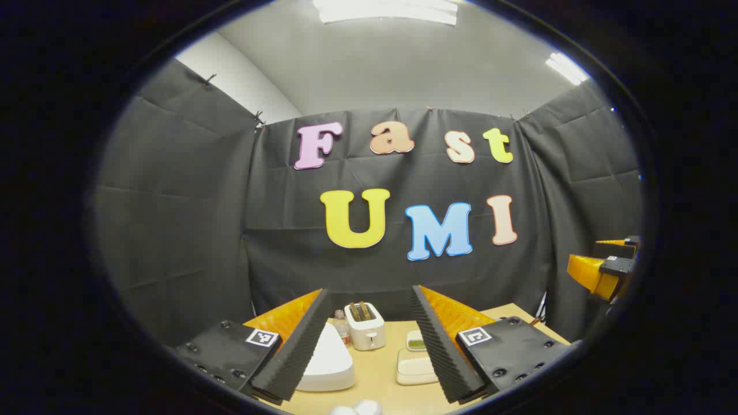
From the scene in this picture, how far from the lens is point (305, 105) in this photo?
2.669 meters

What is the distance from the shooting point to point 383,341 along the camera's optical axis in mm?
571

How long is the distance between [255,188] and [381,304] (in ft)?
3.654

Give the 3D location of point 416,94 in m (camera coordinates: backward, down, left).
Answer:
(-2.166, -1.938, -0.700)

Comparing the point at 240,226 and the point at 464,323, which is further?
the point at 240,226

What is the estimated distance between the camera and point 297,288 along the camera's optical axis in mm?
922

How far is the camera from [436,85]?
1898 mm

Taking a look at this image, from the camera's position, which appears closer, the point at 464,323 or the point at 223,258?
the point at 464,323

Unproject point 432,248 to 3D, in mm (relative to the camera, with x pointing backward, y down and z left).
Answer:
(-917, 239, -337)

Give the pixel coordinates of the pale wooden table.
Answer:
[383, 369]

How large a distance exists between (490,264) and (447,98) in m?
2.599

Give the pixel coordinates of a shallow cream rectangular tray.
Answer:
(415, 366)

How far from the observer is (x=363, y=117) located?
3.591 feet

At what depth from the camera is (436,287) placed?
88.0cm

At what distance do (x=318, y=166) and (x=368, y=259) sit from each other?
0.670 metres

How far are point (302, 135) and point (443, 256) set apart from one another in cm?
121.1

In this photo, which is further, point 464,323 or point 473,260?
point 473,260

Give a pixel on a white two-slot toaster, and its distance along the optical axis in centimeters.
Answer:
[365,326], 56.8 centimeters

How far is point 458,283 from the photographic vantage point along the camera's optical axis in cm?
86.3

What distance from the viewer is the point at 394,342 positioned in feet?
2.002
